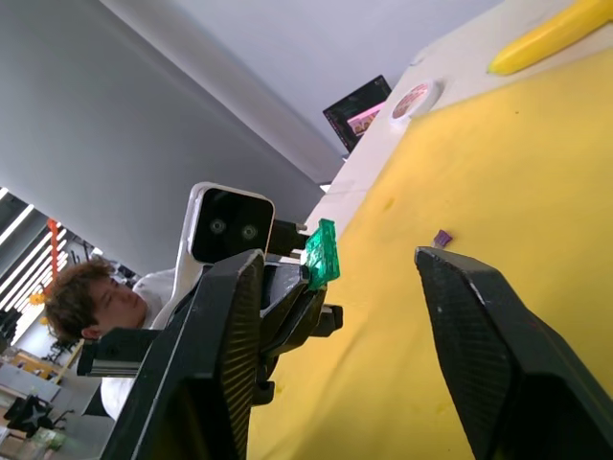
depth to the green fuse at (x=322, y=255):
112 mm
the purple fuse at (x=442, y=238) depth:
345 mm
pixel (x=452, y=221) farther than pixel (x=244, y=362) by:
276 mm
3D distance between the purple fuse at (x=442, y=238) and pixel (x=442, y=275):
269 mm
